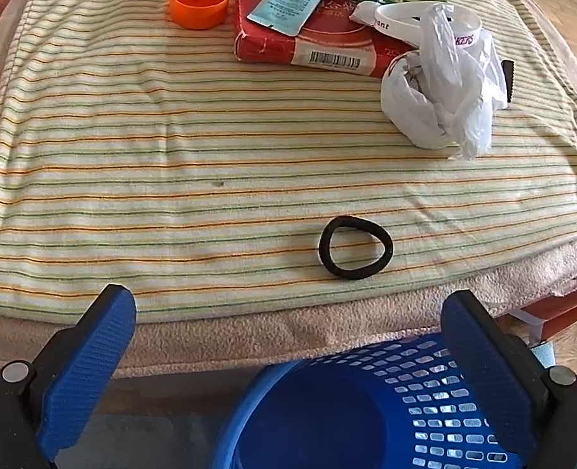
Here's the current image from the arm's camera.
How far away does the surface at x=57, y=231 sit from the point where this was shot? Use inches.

7.1 inches

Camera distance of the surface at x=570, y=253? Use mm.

246 millimetres

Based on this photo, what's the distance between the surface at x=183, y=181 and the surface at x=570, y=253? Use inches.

11.1 inches

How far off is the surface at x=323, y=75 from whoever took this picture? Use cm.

25.4 centimetres

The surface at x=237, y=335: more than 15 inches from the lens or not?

No

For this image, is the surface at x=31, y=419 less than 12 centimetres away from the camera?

Yes

